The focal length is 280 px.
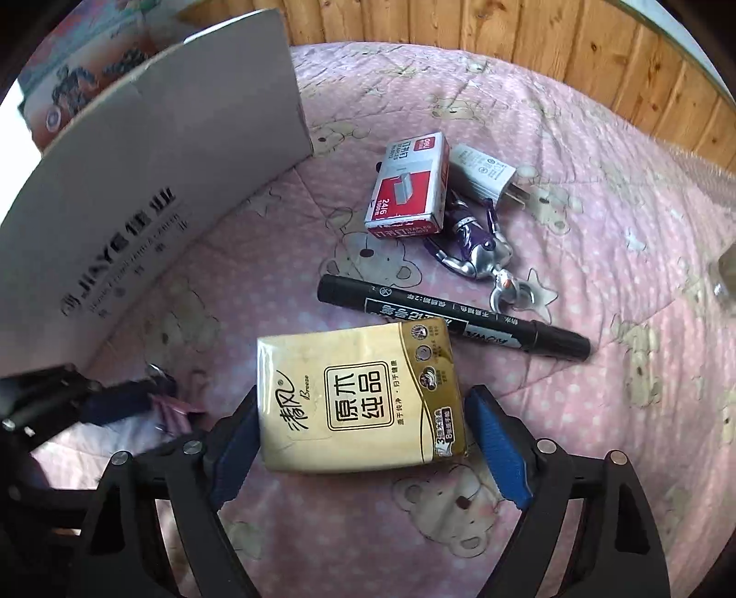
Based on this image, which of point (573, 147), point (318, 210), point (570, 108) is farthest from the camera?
point (570, 108)

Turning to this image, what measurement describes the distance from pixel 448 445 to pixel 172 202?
0.600 ft

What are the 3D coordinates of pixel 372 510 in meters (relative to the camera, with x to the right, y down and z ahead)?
(0.002, 0.083, 0.097)

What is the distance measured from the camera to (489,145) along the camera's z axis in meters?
0.18

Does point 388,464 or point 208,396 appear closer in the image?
point 388,464

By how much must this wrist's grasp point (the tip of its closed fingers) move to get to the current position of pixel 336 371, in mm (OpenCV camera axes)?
(-12, -16, -33)

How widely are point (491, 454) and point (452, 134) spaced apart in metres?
0.22

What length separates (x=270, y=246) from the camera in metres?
0.15

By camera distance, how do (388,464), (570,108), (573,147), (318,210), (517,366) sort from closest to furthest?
(388,464)
(517,366)
(318,210)
(573,147)
(570,108)

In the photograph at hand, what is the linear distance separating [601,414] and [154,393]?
0.755 feet

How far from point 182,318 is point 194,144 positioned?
0.10m

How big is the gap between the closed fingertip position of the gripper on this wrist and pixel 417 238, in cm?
8.3

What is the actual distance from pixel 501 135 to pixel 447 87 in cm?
11.0

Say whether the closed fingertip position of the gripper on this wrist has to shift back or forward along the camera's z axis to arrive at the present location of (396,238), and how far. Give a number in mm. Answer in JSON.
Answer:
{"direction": "forward", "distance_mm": 19}

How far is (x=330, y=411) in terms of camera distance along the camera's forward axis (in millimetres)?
91

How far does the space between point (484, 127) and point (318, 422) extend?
0.25 meters

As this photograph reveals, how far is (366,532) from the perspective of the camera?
0.304 feet

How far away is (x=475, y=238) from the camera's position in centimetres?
12.9

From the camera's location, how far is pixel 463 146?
0.508 feet

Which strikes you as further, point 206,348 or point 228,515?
point 206,348

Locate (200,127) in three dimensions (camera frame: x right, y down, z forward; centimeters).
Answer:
(-9.1, -10.0, 11.0)

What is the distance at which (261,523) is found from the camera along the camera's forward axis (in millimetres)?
95

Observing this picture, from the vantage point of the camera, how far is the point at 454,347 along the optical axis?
12.3cm

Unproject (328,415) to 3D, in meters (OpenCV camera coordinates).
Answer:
(-0.013, 0.035, 0.090)

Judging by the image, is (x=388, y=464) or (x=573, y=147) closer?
(x=388, y=464)

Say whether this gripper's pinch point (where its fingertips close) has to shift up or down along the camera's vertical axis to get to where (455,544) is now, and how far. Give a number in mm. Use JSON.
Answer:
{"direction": "down", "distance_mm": 63}

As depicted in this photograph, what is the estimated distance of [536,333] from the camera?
0.11 metres
